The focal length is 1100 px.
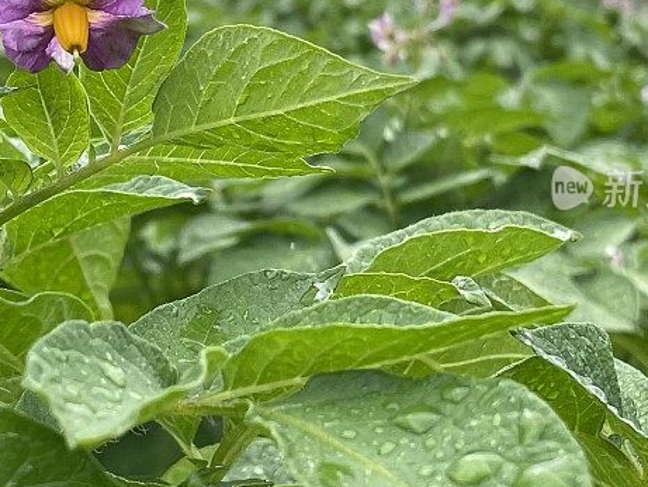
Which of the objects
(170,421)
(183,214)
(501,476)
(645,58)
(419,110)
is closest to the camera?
(501,476)

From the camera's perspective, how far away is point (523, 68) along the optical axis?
3.91 m

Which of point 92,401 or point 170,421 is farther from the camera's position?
point 170,421

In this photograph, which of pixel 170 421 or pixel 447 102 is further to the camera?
pixel 447 102

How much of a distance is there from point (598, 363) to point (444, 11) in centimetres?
267

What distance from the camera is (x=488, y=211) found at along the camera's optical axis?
66 centimetres

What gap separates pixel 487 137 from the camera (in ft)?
6.80

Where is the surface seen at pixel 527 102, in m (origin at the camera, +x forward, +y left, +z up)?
(2.63, -0.49, 0.34)

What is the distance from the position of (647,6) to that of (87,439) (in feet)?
24.4

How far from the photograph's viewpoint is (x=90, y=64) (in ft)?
1.88

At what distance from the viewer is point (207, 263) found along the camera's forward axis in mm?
1801

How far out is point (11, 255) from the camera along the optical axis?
655mm

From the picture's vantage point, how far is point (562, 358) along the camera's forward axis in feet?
1.59

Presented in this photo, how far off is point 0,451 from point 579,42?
4085mm

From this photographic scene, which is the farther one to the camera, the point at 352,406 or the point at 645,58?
the point at 645,58

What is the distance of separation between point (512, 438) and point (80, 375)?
0.51 ft

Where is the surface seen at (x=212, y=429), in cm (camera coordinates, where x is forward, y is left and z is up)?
(99, 10, -17)

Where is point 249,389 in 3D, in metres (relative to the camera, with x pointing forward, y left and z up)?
(0.43, 0.03, -0.06)

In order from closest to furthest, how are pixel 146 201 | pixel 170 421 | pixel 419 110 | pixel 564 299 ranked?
pixel 170 421 < pixel 146 201 < pixel 564 299 < pixel 419 110

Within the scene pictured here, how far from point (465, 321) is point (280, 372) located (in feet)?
0.25

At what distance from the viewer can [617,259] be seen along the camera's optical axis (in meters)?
1.52

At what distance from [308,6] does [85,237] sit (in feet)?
14.5

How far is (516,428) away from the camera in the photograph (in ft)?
1.30
